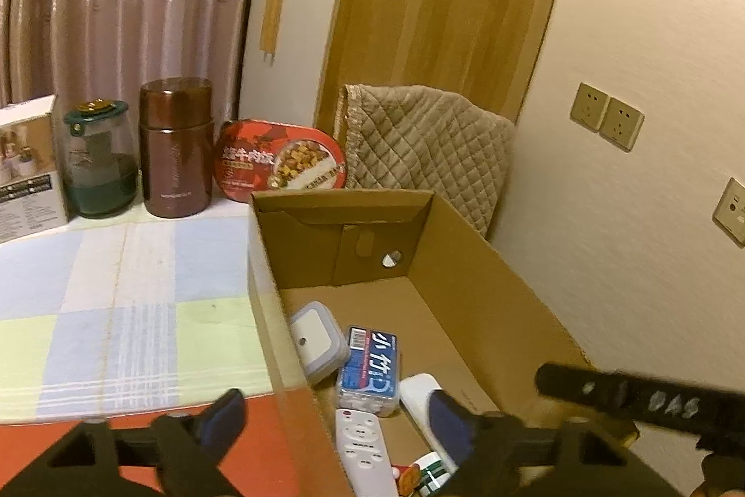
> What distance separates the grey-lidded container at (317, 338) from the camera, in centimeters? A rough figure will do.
Roughly 34 centimeters.
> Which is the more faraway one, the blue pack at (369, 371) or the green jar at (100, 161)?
The green jar is further.
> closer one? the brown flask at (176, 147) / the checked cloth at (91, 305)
the checked cloth
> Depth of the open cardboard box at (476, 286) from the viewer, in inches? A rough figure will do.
It's about 15 inches away.
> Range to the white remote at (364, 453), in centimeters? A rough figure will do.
Looks like 28 centimeters.
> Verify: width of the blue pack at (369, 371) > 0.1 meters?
no
